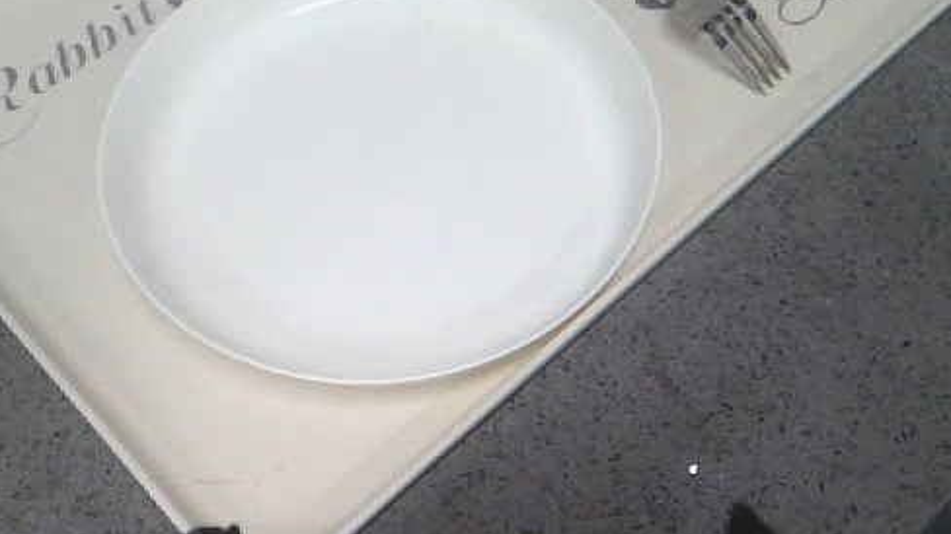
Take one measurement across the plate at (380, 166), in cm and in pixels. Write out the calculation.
Actual size: about 18.3 cm
Edge pixels: (100, 170), (657, 170)
Apparent size = 657 - 100 = 557 px
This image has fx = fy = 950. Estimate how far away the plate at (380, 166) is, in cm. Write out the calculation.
Distance from the camera = focal length * actual size / apparent size = 950 * 18.3 / 557 = 31.2 cm
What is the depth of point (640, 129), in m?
0.324
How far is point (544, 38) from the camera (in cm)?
35.1
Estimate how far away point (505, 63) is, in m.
0.351
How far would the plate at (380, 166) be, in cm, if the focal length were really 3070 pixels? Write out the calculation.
Distance from the camera = focal length * actual size / apparent size = 3070 * 18.3 / 557 = 100.9 cm
